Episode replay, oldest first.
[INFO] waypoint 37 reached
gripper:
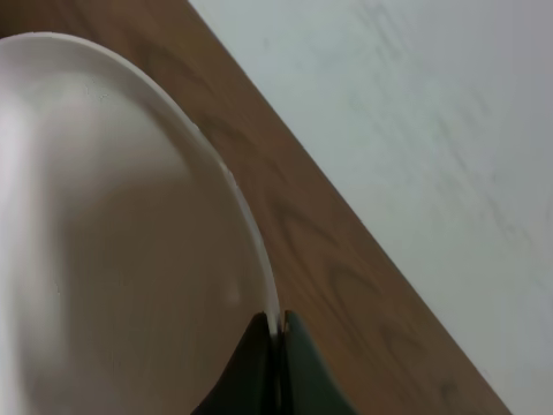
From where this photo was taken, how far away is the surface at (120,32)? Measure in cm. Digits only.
31.7
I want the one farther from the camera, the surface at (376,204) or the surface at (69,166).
surface at (376,204)
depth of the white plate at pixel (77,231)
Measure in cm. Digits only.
13.5
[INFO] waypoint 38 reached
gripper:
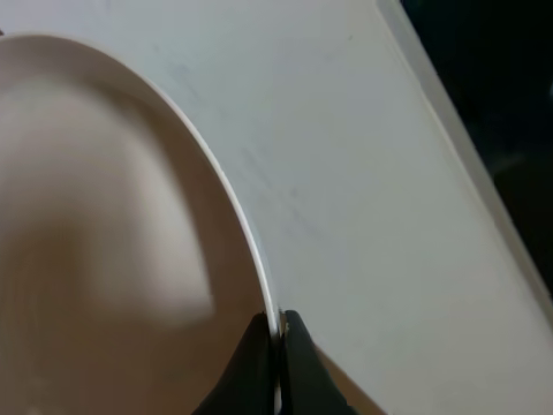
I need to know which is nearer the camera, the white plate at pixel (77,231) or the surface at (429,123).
white plate at pixel (77,231)
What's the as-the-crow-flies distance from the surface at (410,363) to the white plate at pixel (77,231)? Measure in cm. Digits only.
71.7
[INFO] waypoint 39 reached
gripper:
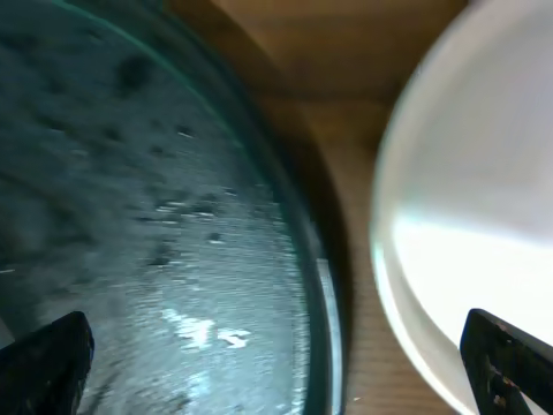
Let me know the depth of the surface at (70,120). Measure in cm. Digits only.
16.9
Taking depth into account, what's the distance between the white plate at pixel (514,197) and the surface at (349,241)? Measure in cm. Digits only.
6.8
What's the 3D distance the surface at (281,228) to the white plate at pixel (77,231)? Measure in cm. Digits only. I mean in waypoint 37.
25.1
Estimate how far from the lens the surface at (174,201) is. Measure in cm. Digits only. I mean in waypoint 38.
11.3
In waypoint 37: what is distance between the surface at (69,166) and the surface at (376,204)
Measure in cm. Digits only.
37.2
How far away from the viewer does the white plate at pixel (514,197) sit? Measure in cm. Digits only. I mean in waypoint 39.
15.1
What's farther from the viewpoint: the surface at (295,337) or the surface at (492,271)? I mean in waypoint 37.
surface at (492,271)
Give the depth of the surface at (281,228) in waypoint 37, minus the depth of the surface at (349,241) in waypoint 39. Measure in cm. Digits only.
20.9
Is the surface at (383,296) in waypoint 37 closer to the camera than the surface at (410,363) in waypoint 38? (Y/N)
Y.
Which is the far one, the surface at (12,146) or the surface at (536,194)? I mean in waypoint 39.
surface at (12,146)
